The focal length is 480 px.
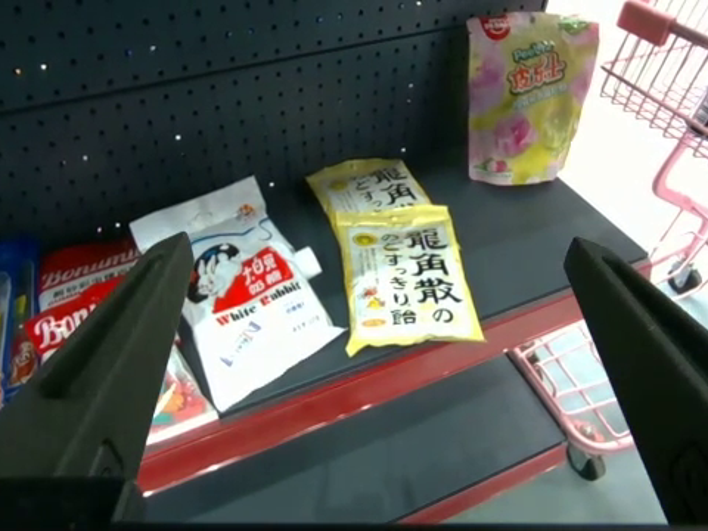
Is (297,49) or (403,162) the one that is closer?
(297,49)

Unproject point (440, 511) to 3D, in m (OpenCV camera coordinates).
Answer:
(0.137, 0.392, 0.762)

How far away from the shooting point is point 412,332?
45.9cm

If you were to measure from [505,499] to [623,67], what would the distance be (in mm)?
719

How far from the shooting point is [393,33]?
56.8 centimetres

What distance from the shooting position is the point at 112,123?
50.3cm

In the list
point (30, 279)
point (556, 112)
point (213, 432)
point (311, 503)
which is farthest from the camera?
point (311, 503)

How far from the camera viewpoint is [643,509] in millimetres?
878

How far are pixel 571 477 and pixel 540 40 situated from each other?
75.9 centimetres

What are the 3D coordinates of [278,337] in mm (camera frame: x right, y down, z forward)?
(-71, 68, 453)

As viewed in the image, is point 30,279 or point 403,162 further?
point 403,162

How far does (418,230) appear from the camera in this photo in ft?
1.83

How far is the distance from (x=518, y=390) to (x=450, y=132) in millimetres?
481

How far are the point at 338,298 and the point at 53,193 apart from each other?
33.3cm

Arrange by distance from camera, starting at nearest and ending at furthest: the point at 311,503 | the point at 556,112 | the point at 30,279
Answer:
the point at 30,279 → the point at 556,112 → the point at 311,503

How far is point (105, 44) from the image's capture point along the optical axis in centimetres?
45.9

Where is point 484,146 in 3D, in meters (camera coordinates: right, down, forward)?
(0.168, -0.151, 0.626)

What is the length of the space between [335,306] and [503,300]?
0.585 feet

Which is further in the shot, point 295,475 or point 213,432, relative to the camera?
point 295,475

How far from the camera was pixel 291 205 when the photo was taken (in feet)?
2.00

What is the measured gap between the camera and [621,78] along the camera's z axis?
0.57 metres

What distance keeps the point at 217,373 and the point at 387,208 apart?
0.913 ft

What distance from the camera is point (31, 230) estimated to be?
53.7 centimetres
